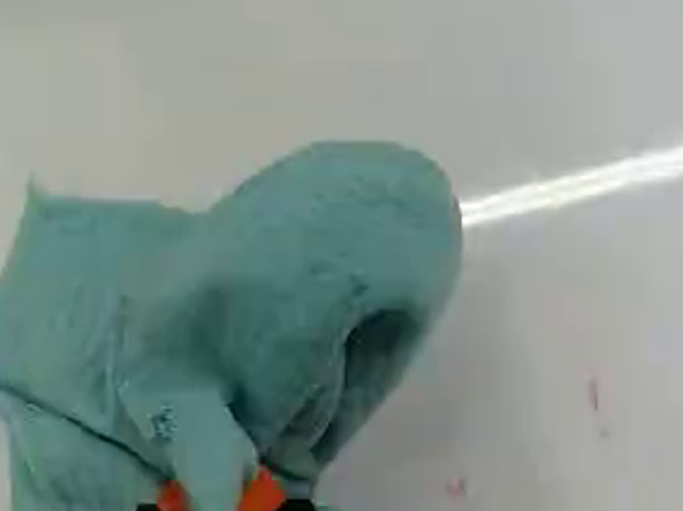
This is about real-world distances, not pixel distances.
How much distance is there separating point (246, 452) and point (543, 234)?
16.2cm

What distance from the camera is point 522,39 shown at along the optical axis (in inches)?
11.25

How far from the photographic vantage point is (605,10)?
293mm

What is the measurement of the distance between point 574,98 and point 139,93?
0.184 m

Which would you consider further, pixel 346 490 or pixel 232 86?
pixel 232 86

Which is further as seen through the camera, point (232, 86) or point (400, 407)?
point (232, 86)

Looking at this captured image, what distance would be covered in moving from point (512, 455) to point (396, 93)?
15.6cm

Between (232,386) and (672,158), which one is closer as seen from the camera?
(232,386)

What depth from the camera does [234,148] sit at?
0.849 feet

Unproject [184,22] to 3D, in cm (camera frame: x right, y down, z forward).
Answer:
(-7.4, -10.6, 28.4)

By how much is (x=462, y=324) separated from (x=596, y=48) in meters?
0.133

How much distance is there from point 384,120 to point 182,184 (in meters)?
0.089

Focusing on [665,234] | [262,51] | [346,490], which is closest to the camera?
[346,490]

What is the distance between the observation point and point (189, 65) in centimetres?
27.5

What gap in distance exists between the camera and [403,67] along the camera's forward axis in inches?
10.94

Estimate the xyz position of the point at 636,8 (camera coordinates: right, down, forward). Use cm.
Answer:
(11.8, -9.8, 29.4)

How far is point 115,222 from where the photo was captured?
23.5cm

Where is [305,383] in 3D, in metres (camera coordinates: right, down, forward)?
(-0.009, 0.035, 0.153)

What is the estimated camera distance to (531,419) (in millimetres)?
218

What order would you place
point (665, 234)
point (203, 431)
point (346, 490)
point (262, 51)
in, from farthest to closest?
point (262, 51)
point (665, 234)
point (346, 490)
point (203, 431)

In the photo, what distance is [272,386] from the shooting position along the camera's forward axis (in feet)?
0.494

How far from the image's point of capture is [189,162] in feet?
0.836

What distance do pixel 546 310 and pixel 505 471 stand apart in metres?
0.064
